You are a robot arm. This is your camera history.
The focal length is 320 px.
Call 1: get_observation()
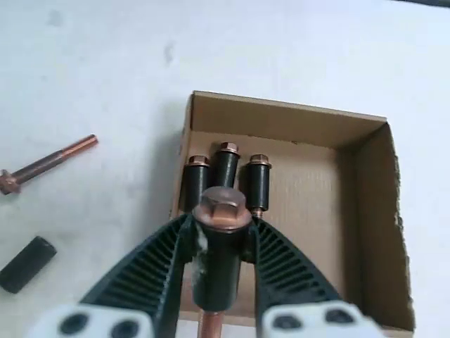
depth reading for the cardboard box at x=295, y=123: 0.25 m.
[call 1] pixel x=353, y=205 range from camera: 0.26 m.
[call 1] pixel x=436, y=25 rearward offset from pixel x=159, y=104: 0.08 m.
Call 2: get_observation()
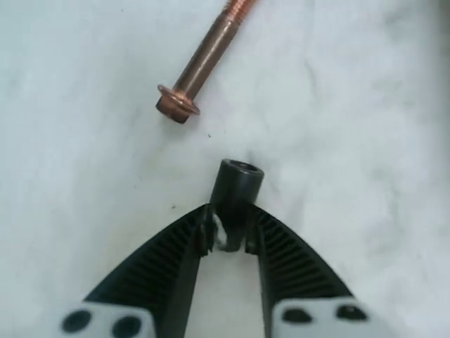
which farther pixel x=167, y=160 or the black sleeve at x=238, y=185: Pixel x=167, y=160.
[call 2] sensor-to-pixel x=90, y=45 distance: 0.14 m.
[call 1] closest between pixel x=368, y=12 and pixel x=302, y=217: Pixel x=302, y=217.
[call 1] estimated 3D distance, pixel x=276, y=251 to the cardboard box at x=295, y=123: 0.16 m.
